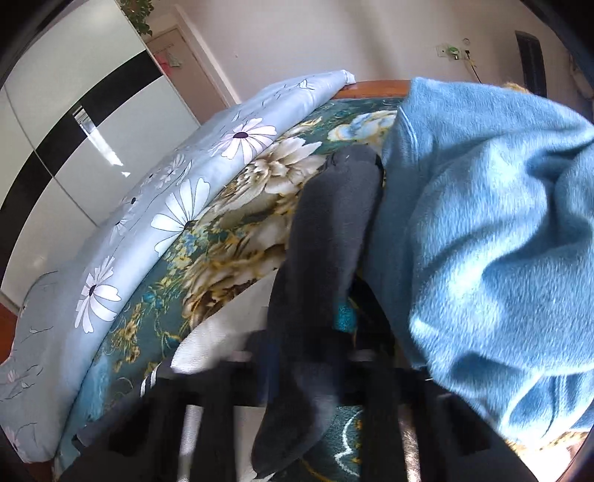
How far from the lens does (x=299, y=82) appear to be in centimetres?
49.4

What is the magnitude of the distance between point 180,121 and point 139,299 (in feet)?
4.943

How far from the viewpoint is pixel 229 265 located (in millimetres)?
281

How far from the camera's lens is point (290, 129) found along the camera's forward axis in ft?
1.565

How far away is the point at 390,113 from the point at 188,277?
48.4 cm

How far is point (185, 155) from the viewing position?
1.777 ft

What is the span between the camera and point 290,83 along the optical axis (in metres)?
0.516

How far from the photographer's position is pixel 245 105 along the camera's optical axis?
0.598 meters

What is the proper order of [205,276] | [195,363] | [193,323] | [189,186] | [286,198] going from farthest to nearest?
[189,186] > [286,198] > [205,276] > [193,323] > [195,363]

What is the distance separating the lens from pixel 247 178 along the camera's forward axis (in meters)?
0.410

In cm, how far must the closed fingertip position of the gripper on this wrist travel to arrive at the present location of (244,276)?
14.5

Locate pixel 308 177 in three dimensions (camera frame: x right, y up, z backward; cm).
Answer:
(1.9, 11.8, -33.3)

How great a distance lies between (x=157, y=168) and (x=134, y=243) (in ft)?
1.731

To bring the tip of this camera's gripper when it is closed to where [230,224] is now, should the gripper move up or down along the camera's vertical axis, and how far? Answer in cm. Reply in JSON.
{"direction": "up", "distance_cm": 8.3}

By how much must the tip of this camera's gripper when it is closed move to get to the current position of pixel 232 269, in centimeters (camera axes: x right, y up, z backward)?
(-8.0, 1.8, -14.6)

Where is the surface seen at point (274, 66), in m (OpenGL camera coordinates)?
(-0.229, 1.992, -1.780)

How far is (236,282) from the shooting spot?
25.9cm

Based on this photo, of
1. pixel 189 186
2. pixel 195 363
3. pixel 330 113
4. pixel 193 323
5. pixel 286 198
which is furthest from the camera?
pixel 330 113

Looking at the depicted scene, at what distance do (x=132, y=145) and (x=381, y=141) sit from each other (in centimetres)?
157.4

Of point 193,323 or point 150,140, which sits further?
point 150,140

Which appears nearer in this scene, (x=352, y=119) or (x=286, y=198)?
(x=286, y=198)

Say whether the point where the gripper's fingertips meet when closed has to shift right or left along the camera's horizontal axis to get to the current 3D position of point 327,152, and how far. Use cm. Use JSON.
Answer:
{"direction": "right", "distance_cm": 5.3}

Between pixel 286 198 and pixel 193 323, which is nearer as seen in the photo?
pixel 193 323

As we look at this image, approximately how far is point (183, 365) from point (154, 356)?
3.82 inches

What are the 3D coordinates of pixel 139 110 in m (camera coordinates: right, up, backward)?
(-1.058, 0.973, -1.026)

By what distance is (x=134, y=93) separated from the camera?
0.935 m

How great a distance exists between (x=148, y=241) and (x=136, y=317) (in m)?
0.139
